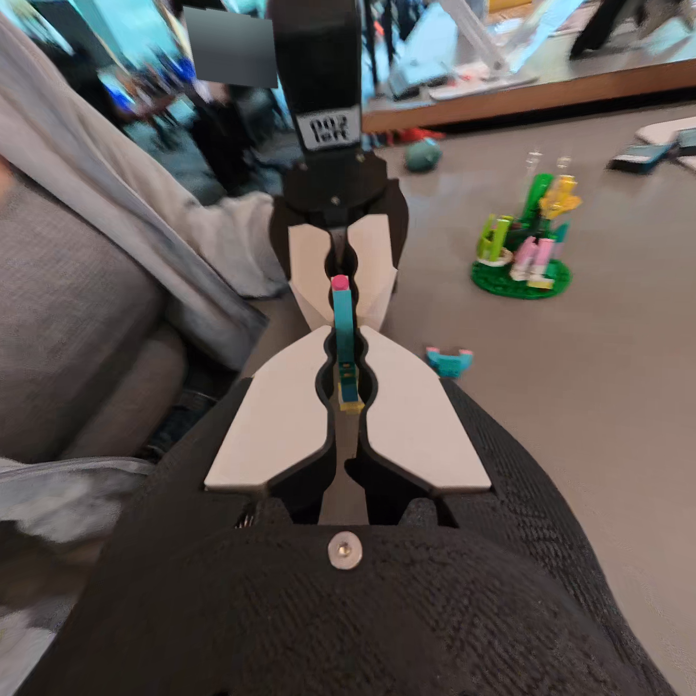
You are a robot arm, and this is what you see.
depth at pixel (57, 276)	22 cm
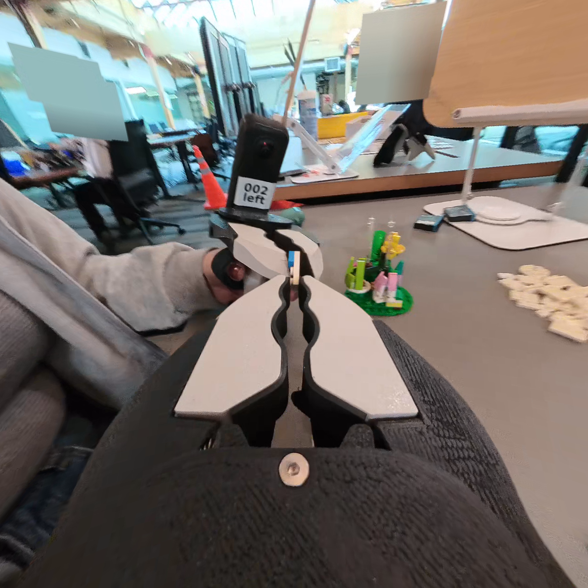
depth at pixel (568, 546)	13 cm
